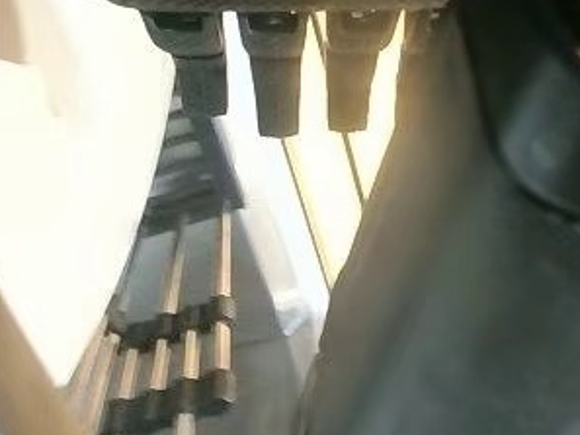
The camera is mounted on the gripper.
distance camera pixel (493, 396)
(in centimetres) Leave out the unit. 6.3
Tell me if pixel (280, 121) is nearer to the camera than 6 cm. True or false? false
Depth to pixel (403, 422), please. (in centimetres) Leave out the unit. 6.9
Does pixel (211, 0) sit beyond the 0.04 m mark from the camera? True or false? true
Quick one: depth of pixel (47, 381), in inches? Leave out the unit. 3.9
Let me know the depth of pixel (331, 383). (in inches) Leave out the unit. 3.0
